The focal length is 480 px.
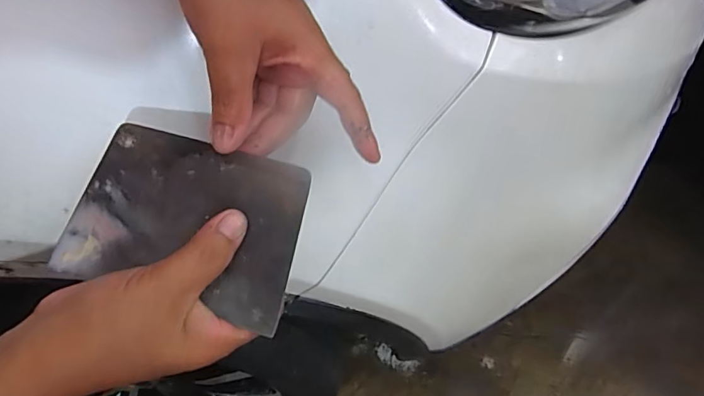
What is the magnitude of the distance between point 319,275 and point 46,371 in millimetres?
229

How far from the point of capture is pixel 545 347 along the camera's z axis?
3.861 feet

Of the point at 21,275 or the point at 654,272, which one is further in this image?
the point at 654,272

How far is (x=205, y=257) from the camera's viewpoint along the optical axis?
25.9cm

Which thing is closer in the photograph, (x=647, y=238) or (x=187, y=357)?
(x=187, y=357)

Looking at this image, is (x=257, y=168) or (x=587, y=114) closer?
(x=257, y=168)

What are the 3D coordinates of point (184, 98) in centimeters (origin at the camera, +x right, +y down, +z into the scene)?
(-11.9, -7.1, 34.3)

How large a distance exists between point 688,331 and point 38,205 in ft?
4.727

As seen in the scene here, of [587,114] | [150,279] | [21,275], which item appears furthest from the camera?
[587,114]

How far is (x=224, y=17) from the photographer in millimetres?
254

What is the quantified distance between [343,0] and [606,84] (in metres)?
0.288

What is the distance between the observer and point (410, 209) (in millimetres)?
445

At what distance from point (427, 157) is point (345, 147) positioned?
8.5cm

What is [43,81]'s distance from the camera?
1.041ft

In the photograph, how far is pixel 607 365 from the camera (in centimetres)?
117.7

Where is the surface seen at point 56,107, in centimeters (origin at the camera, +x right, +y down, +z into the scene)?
(-19.7, -6.0, 32.3)

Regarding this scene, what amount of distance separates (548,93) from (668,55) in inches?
8.57

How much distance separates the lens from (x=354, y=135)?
11.70 inches

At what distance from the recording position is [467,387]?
1116 mm

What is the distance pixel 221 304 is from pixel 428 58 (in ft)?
0.806

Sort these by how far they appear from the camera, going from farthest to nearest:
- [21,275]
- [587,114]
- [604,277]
[604,277] → [587,114] → [21,275]

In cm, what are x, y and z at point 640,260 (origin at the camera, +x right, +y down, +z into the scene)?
(75.4, 16.2, 126.2)

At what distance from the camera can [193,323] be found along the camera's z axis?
0.255m
